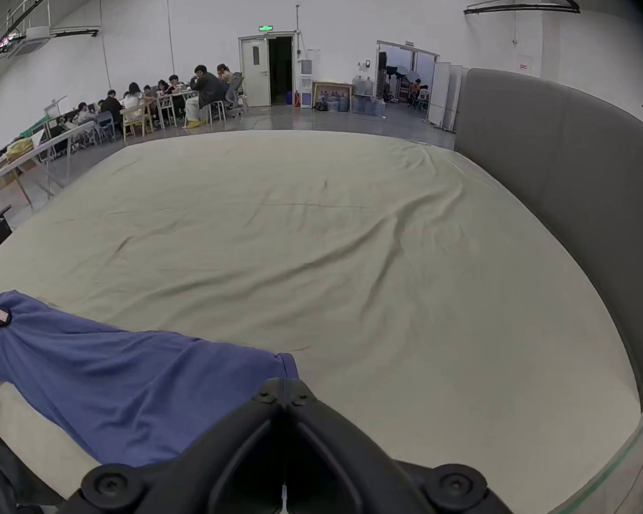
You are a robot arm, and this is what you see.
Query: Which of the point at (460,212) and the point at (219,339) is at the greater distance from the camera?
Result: The point at (460,212) is further away.
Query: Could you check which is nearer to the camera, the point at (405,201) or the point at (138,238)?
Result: Looks like the point at (138,238).
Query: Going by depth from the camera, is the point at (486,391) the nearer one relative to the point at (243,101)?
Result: yes
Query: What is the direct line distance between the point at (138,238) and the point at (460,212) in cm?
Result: Around 76.3 centimeters, point to point.
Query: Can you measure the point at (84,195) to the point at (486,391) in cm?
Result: It's about 119.3 centimeters.
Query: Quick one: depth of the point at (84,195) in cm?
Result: It's roughly 61.1 centimeters from the lens.
